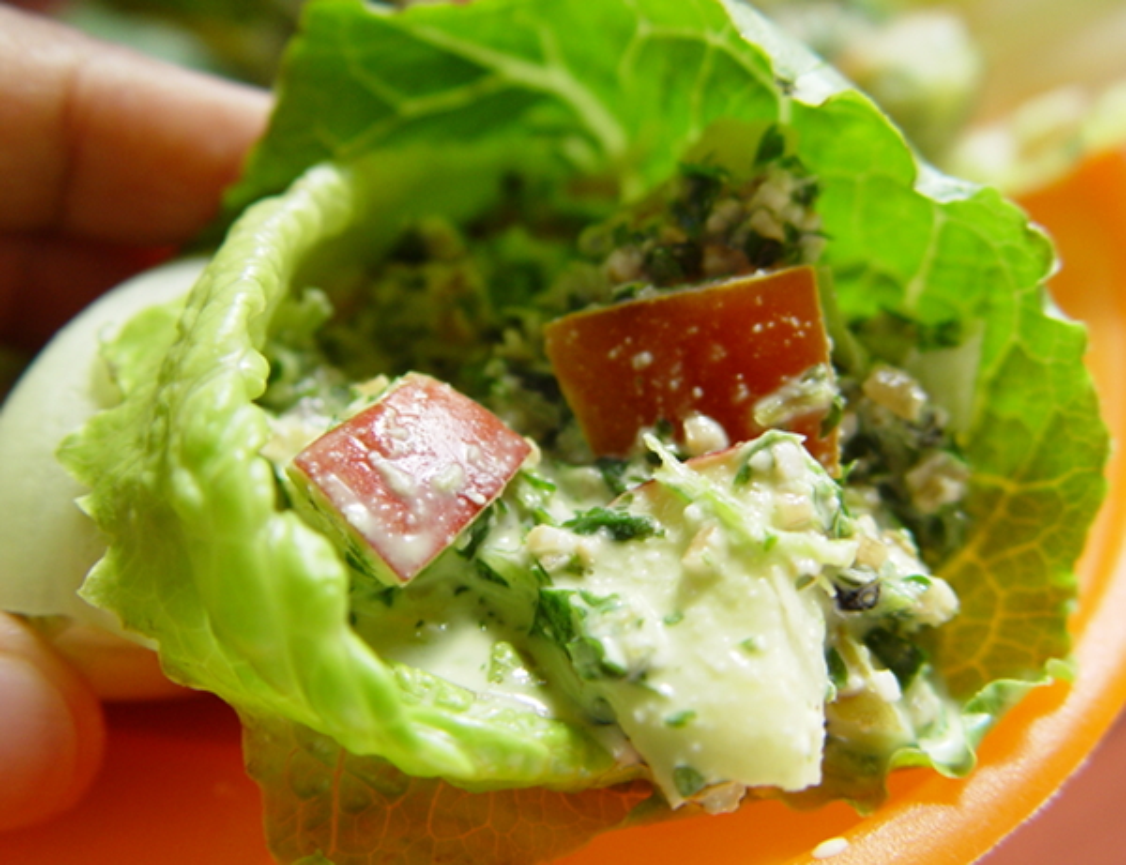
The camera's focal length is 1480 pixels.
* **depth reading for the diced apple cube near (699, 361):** 10.8 cm.
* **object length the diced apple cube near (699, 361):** 2.0 cm.
